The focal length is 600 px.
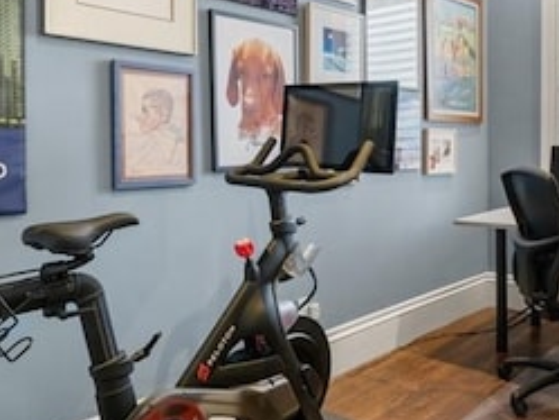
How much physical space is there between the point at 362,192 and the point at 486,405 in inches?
45.0

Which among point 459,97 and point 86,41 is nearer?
point 86,41

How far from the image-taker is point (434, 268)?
11.6ft

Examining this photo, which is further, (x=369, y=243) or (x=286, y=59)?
(x=369, y=243)

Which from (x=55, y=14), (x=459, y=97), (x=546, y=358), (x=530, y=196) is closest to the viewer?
(x=55, y=14)

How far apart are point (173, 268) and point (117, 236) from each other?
0.27 metres

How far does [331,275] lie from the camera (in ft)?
9.53

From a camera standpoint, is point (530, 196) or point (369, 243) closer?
point (530, 196)

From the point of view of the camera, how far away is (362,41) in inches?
118

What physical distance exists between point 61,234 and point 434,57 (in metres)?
2.64

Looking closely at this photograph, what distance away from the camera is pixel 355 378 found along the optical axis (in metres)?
2.95

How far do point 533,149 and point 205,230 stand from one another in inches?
94.1

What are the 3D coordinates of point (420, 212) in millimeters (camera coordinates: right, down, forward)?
(840, 5, 3424)

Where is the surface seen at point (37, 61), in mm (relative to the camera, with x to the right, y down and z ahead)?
(-737, -470, 1943)

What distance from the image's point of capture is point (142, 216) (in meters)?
2.22

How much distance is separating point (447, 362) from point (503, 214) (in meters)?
0.94

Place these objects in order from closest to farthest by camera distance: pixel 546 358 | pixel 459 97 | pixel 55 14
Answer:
1. pixel 55 14
2. pixel 546 358
3. pixel 459 97

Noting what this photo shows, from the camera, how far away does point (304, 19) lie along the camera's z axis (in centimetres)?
271

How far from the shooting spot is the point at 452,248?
369cm

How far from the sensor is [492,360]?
309cm

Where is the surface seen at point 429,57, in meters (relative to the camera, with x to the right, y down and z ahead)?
(0.90, -0.91, 3.40)

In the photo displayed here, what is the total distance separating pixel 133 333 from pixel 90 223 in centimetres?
84

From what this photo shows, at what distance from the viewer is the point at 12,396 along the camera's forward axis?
78.0 inches
